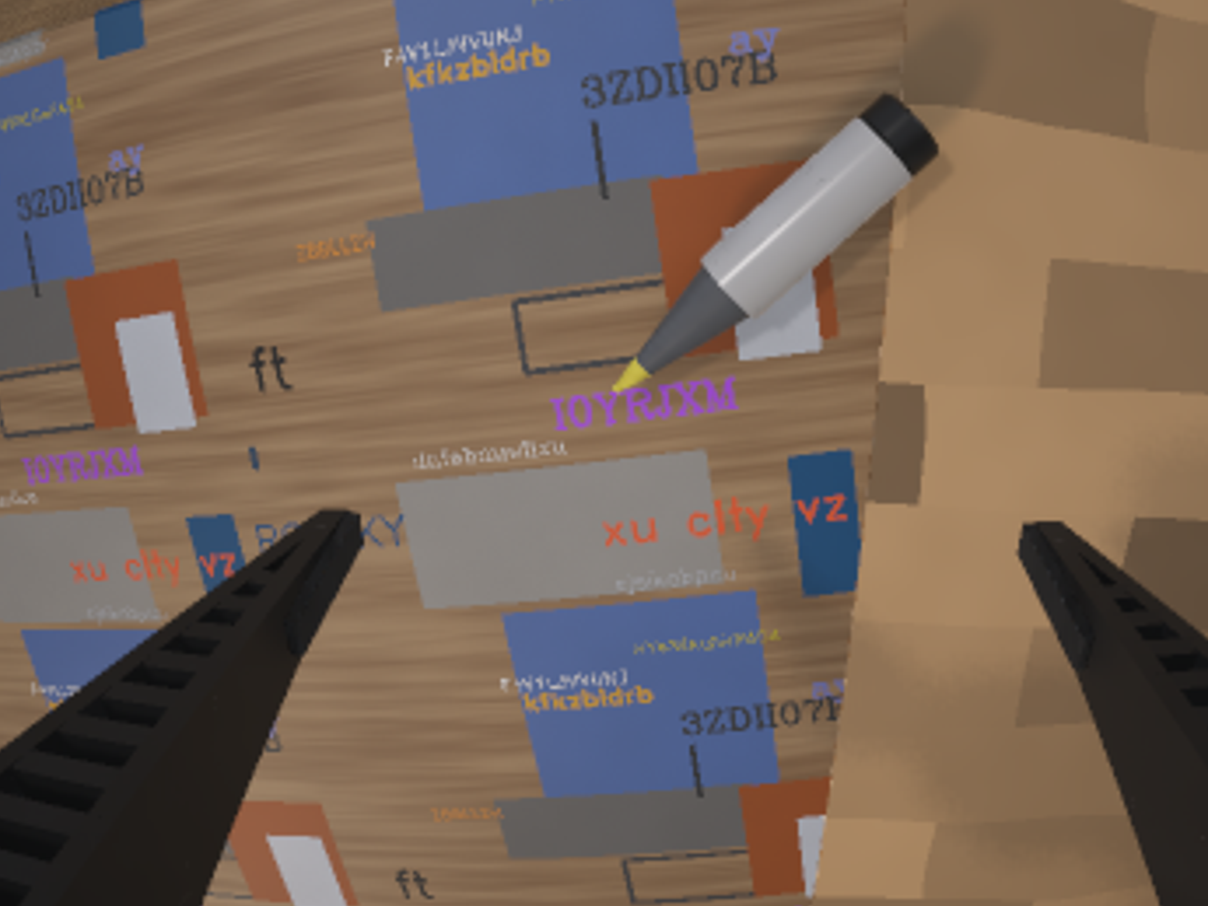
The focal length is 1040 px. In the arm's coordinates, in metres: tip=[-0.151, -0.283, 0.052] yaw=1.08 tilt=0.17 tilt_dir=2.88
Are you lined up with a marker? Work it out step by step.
Marker: pixel (793, 232)
Spot straight below the gripper: (714, 342)
Error right in the picture ≈ 0.018 m
Error up in the picture ≈ 0.029 m
Picture right, in the arm's axes = (cos(yaw), sin(yaw)) = (cos(1.08), sin(1.08)) = (0.471, 0.882)
Picture up, in the arm's axes = (-sin(yaw), cos(yaw)) = (-0.882, 0.471)
Move = error right × picture right + error up × picture up = 0.018 × (0.471, 0.882) + 0.029 × (-0.882, 0.471) = (-0.017, 0.030) m
Target = tip + move = (-0.151, -0.283) + (-0.017, 0.030) = (-0.168, -0.253) m
Distance to move = √((-0.017)² + 0.030²) = 0.034 m
Lined up (within 0.02 m)? 0.034 ≥ 0.02, so no
